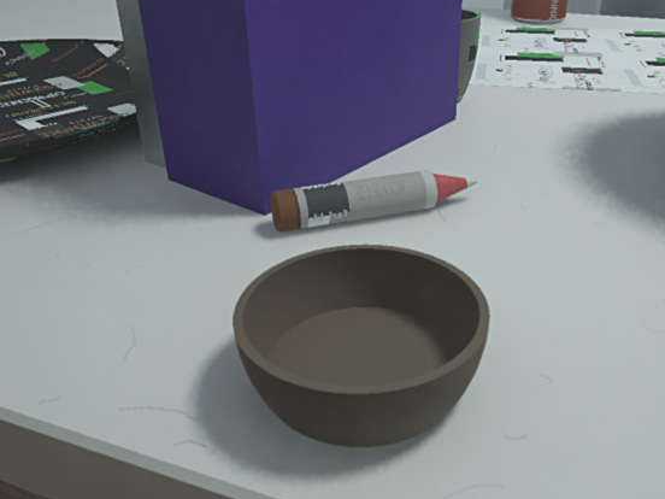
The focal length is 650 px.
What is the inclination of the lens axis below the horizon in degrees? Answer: 30
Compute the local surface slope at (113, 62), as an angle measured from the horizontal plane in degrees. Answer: 25
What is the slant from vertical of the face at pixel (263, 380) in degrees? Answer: 6
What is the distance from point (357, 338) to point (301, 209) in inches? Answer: 3
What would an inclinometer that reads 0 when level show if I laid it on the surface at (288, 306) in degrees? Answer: 73
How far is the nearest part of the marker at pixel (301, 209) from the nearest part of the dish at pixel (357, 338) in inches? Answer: 2
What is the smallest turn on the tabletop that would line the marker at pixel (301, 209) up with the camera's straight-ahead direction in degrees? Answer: 75
